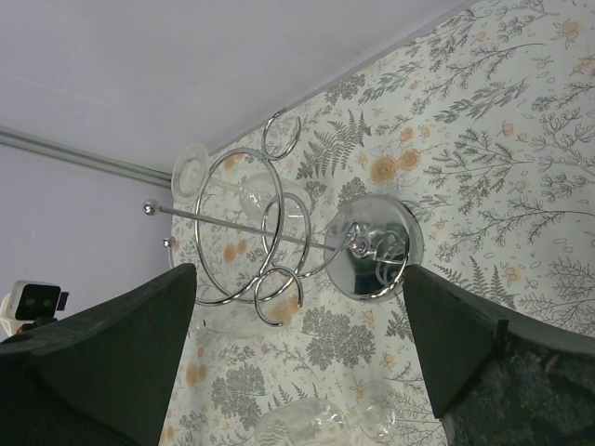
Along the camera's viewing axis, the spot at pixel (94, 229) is 83.9cm out.
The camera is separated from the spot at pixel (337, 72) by 60.3cm.
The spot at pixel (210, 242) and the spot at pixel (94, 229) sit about 29.5cm from each other.
